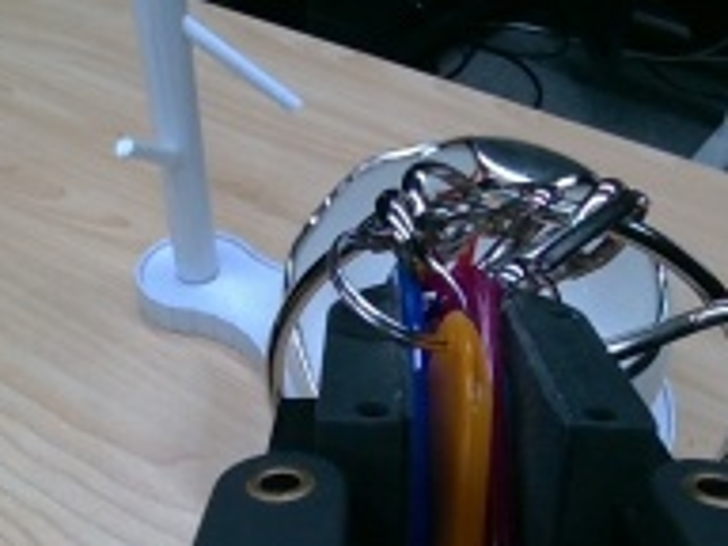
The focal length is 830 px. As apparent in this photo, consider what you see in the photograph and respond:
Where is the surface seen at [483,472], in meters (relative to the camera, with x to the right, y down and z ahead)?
(0.013, 0.021, 0.087)

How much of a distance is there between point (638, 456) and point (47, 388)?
33.1cm

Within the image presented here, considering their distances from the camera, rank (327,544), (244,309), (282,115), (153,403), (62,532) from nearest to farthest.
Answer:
(327,544) → (62,532) → (153,403) → (244,309) → (282,115)

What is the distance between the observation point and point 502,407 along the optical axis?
93 mm

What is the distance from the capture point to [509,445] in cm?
9.1

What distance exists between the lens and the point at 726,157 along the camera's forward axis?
1.63 meters

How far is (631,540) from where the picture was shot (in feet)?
0.24

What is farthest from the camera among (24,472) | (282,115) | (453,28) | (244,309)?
(453,28)

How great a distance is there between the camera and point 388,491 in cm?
8.0

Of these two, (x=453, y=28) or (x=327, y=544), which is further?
(x=453, y=28)

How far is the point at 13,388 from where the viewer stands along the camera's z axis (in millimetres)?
361

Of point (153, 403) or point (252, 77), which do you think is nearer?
point (252, 77)

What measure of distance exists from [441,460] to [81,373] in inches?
12.18

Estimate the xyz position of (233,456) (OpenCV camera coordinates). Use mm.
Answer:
(-53, 75, 333)

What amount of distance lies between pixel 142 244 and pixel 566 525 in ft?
1.27

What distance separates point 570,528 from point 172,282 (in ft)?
1.10

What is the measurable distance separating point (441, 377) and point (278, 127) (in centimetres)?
44.7

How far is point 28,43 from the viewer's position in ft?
1.98

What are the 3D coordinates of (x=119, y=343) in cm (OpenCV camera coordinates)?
(-11.3, 3.3, 38.2)

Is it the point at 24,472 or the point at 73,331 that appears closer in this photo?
the point at 24,472

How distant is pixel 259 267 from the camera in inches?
15.89

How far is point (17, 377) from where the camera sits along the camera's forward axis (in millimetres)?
366

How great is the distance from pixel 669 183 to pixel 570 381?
0.43 m
